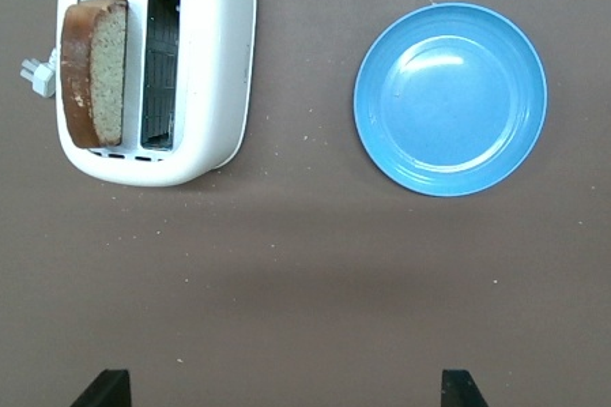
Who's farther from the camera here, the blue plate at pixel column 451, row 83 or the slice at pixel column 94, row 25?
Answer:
blue plate
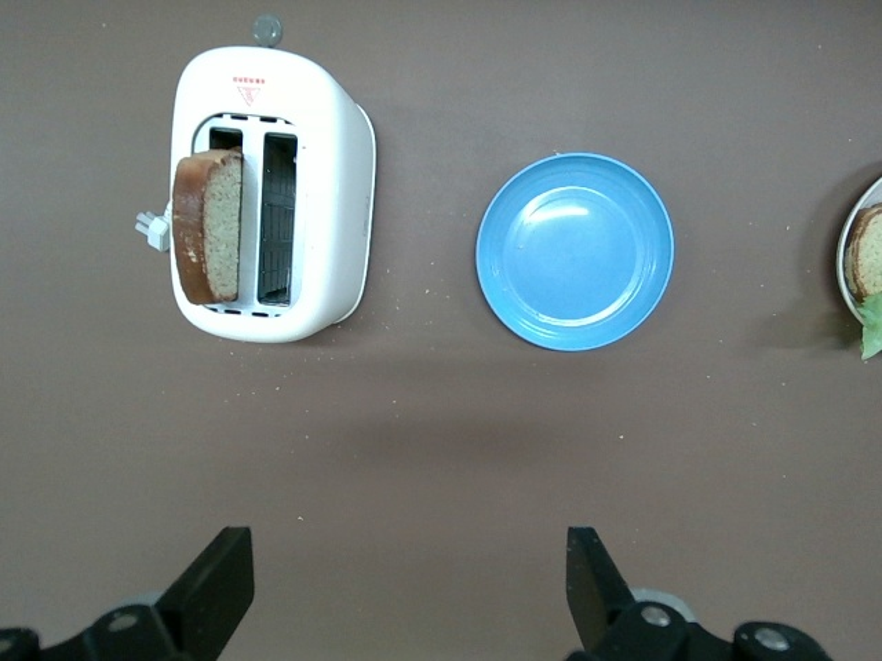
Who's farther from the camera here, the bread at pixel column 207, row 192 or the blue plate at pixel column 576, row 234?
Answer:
blue plate
